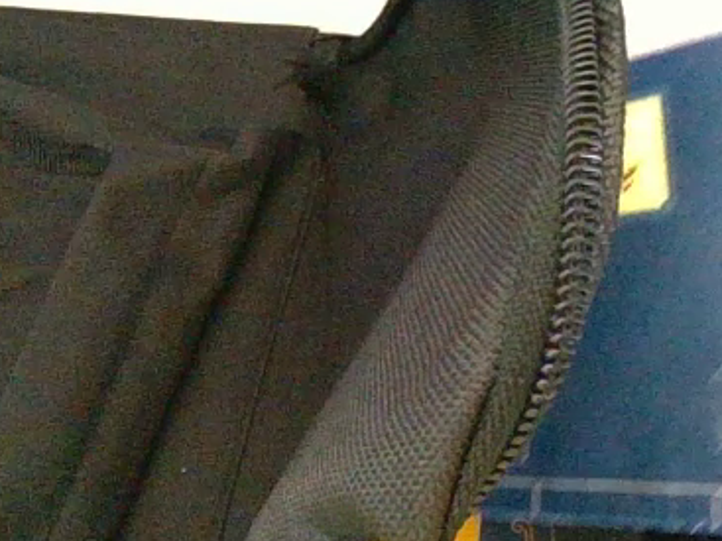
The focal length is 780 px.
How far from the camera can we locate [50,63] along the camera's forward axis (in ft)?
1.052

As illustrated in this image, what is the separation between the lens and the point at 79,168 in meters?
0.309

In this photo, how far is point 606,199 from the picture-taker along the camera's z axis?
0.327ft

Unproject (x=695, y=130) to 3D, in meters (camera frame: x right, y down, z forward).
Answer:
(0.091, -0.038, 0.205)

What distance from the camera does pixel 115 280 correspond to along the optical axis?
281 millimetres

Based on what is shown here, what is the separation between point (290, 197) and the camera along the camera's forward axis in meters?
0.302

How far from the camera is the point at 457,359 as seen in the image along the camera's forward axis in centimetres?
10.6

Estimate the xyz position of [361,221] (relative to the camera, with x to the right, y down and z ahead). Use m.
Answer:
(0.000, -0.017, 0.278)

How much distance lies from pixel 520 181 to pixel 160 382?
0.640 ft

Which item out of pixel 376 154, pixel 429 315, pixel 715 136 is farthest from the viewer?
pixel 376 154

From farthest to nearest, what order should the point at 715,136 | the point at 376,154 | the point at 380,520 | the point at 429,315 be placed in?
the point at 376,154
the point at 715,136
the point at 429,315
the point at 380,520

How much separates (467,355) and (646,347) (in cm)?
11.7

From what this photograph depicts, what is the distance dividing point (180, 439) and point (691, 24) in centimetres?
32.3

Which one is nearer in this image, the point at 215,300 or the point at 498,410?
the point at 498,410

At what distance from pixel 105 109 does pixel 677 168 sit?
21.7cm

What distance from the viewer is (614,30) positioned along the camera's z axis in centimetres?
10.1

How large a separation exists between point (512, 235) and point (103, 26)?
26.7cm

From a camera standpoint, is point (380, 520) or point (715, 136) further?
point (715, 136)

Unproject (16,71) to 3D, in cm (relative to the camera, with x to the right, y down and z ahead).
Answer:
(-13.7, -7.9, 32.1)

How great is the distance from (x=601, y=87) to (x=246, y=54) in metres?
0.236

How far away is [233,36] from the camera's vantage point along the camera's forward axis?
32.0 centimetres

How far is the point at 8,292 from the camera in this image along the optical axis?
0.290 meters

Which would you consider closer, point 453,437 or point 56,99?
point 453,437
